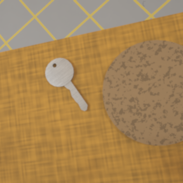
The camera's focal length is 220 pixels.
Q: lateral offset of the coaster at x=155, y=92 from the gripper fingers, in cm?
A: 6.7 centimetres to the right.
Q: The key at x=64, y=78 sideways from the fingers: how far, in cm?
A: 1.2 centimetres to the left.
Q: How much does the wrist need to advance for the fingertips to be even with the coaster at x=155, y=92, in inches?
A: 3.8 inches.
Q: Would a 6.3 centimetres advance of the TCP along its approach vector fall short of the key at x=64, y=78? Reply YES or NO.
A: YES.
